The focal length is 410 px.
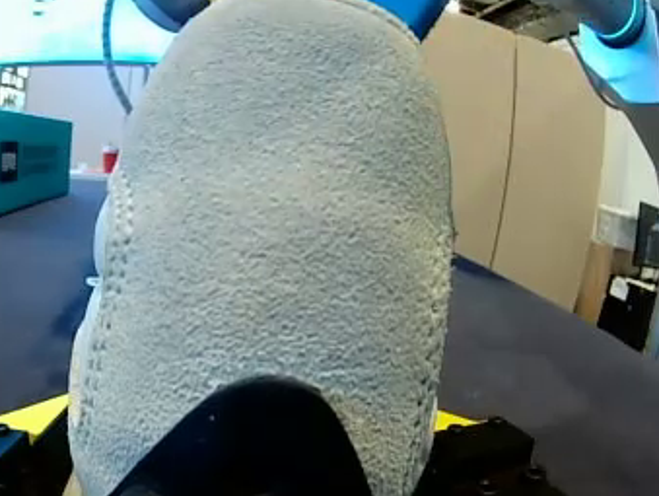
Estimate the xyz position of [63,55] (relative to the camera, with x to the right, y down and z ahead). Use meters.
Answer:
(-0.969, -0.752, 1.196)

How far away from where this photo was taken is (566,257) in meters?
2.570

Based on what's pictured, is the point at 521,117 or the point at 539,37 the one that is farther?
the point at 539,37

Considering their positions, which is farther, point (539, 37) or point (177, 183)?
point (539, 37)

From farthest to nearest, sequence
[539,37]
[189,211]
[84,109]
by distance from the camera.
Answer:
[539,37]
[84,109]
[189,211]

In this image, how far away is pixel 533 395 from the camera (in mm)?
202

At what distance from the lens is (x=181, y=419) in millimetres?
52

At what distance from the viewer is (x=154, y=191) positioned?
0.060 meters

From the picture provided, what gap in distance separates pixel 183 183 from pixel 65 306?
209 millimetres

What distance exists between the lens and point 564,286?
8.617 ft

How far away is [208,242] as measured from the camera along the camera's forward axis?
5.8 cm

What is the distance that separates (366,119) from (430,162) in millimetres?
14

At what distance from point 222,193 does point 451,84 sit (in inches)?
96.54

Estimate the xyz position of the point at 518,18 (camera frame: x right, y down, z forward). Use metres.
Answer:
(2.591, -2.818, 4.284)

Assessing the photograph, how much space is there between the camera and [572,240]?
2.542 m

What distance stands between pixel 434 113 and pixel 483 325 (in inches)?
10.50

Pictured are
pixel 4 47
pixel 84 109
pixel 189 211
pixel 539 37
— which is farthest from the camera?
pixel 539 37

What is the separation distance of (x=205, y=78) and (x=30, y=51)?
1703mm

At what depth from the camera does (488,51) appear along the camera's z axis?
2.176m

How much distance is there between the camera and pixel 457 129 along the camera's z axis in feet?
7.467

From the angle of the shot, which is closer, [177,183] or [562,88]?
[177,183]

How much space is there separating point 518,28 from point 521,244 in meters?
3.545

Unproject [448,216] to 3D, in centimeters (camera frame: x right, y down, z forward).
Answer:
(2.1, -0.5, 7.1)
